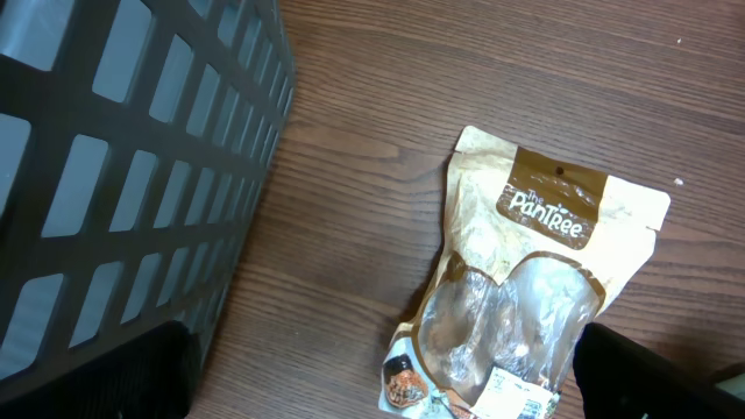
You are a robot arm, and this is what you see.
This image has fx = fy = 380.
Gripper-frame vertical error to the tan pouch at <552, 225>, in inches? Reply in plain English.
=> The TCP, moving up or down in the end effector's frame to center on the tan pouch at <552, 225>, needs to go 2.3 in down.
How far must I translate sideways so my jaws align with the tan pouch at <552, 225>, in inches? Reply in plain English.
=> For the fingers to line up with the tan pouch at <552, 225>, the hand should shift 5.1 in to the right.
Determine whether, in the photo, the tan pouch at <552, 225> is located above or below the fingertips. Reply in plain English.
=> In the photo, the tan pouch at <552, 225> is above the fingertips.
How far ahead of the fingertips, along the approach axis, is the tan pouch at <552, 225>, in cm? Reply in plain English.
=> The gripper's remaining advance to be level with the tan pouch at <552, 225> is 17.3 cm.
